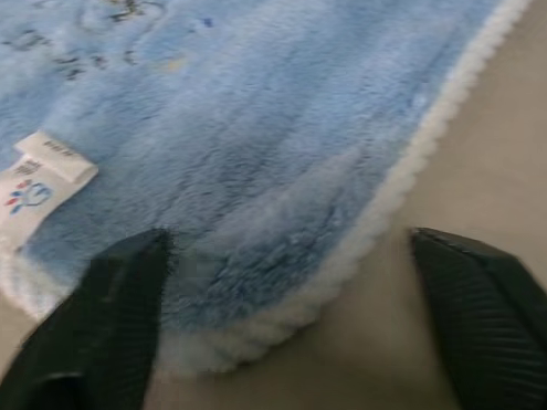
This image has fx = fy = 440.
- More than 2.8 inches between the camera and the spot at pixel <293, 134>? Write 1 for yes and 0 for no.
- 1
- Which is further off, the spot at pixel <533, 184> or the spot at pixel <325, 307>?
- The spot at pixel <533, 184>
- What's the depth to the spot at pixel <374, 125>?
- About 4.5 inches
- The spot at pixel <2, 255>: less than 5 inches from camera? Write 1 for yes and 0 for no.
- 1
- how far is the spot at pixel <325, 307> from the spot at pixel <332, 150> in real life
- About 1.5 inches
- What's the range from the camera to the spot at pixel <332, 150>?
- About 4.4 inches
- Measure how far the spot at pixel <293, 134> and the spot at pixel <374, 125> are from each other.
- About 0.8 inches
